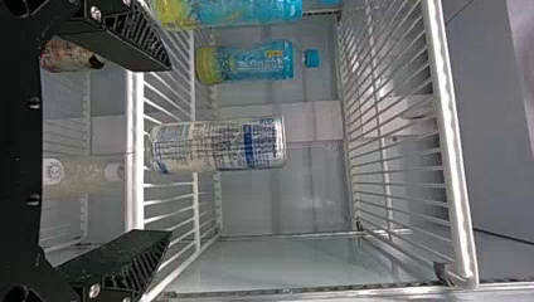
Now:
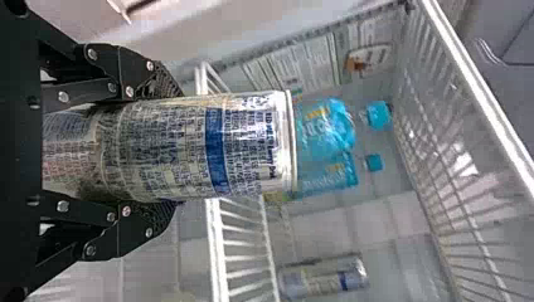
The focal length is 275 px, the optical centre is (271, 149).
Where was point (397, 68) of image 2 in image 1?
out of view
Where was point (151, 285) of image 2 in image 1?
[54, 155]
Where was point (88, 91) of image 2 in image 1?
moved
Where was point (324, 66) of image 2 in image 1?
out of view
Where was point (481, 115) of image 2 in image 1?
out of view
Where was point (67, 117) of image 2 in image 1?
out of view
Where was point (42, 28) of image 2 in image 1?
out of view
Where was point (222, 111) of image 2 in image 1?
moved
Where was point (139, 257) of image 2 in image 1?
hidden
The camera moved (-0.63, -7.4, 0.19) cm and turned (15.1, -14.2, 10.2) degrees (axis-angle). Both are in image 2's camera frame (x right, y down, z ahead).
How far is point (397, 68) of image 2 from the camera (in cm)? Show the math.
Same point in image 1: out of view, so can't triangulate
Depth ≈ 47.0 cm
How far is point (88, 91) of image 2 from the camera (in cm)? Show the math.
Same point in image 1: it moved, so can't triangulate
Depth ≈ 11.3 cm
